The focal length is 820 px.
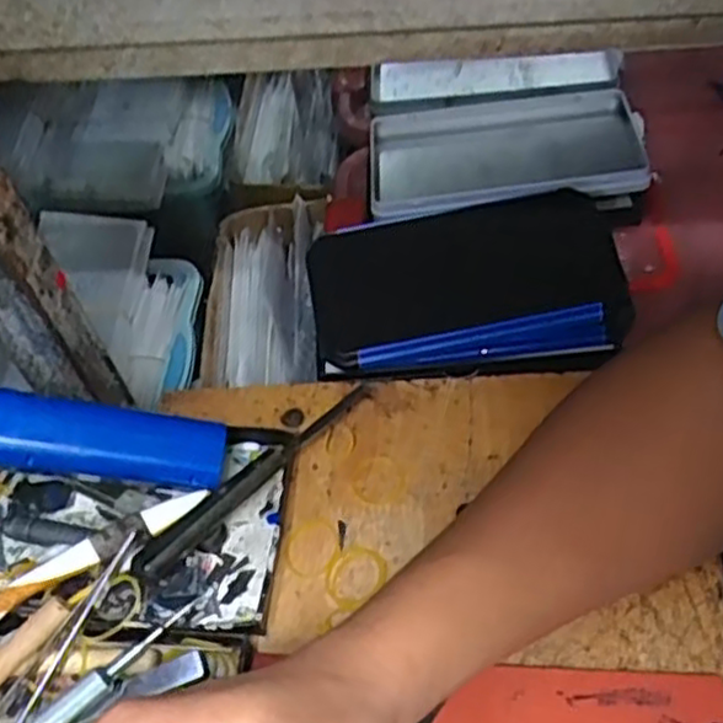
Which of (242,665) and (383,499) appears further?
(383,499)

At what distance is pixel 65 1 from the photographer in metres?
0.28

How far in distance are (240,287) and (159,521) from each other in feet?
0.86

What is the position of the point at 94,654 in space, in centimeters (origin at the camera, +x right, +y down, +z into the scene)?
(-11.7, 12.9, 36.2)

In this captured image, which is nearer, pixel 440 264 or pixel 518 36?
pixel 518 36

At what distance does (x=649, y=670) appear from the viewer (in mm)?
342

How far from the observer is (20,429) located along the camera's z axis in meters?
0.37

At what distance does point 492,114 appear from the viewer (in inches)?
22.07

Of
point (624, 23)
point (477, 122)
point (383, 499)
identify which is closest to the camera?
point (624, 23)

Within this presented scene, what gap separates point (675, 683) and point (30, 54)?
351mm

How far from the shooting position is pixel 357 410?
43.7cm

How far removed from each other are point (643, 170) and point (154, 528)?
348mm

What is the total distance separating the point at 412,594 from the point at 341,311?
0.26m

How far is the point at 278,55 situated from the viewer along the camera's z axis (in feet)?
0.98

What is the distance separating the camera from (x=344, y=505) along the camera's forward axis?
0.41 m

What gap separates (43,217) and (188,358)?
0.569 ft

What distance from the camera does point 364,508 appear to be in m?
0.40

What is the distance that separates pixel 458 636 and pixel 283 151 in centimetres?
48.5

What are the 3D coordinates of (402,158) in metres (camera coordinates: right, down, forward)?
(0.029, -0.139, 0.564)

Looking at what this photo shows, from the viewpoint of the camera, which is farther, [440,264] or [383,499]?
[440,264]

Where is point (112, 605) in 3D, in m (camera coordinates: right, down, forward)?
(-0.112, 0.111, 0.374)

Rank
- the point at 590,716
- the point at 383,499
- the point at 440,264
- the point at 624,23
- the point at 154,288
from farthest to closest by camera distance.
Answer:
the point at 154,288 > the point at 440,264 > the point at 383,499 > the point at 590,716 > the point at 624,23

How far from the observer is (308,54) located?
0.30 m
